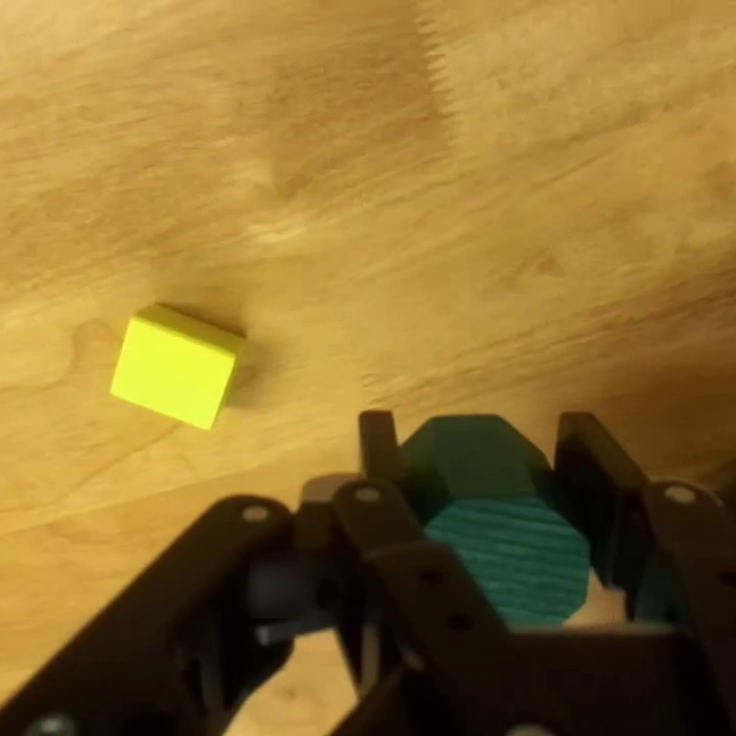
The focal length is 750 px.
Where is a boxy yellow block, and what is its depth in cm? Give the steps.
Location: (174, 371)
Edges: (123, 345), (229, 385)
Size in pixels = √((229 - 123)² + (385 - 345)²) = 113 px
Real size ≈ 3.5 cm
Distance from the camera = focal length · real size / size in pixels = 750 · 3.5 / 113 = 23.2 cm
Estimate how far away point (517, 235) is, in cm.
23.7
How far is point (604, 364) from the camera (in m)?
0.251
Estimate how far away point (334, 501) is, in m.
0.125
